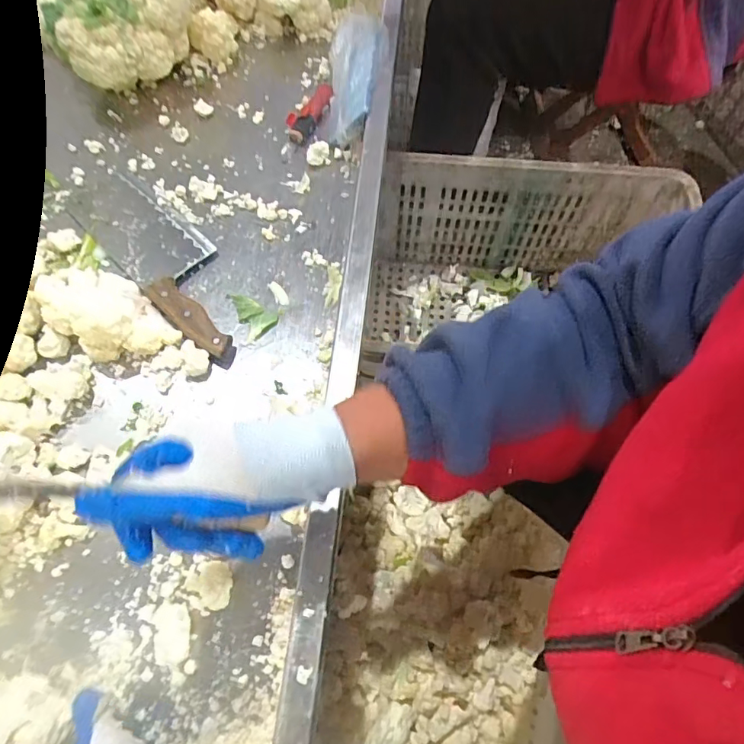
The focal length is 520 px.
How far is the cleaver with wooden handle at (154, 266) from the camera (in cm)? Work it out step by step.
Edges: (70, 193), (235, 357)
Physical size ≈ 26.9 cm
Apparent size = sqrt((235 - 70)^2 + (357 - 193)^2) = 233 px
Depth = focal length * physical size / apparent size = 520 * 26.9 / 233 = 60.0 cm
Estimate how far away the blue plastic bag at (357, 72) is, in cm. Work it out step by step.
Edges: (368, 14), (332, 145)
Physical size ≈ 17.6 cm
Apparent size = sqrt((368 - 332)^2 + (145 - 14)^2) = 136 px
Depth = focal length * physical size / apparent size = 520 * 17.6 / 136 = 67.3 cm
